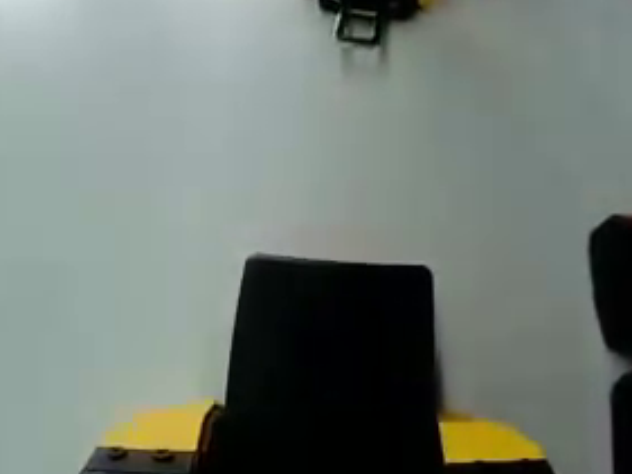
(1) Guess how far the spot at (10,165) is from the lens. (Unit: mm)
Solution: 178
(2) The spot at (498,147) from the spot at (284,338), distance, in mm?
Solution: 126
(3) How far into the scene is the spot at (540,362), counting from the camera, in mm?
Solution: 137
(4) distance from camera to the spot at (498,147), in mm?
Solution: 182
(5) Guess how far the spot at (284,338) is from the lens. (Unit: mm)
Solution: 107
(6) How far away from the viewer does the spot at (540,102) sit, in mm?
Solution: 196
(7) As seen in the photo, which lies farther from the camera: the spot at (124,378) or the spot at (421,57)?
Solution: spot at (421,57)
(8) If I drew a straight line from the spot at (421,57) to the spot at (10,165), how long would it be, in mm?
Solution: 197
